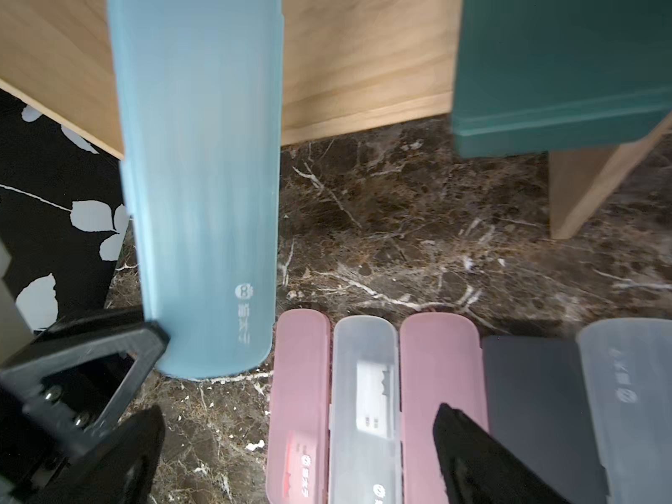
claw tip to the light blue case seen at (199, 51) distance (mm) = 147
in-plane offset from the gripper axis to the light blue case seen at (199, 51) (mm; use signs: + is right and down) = [-44, -109]
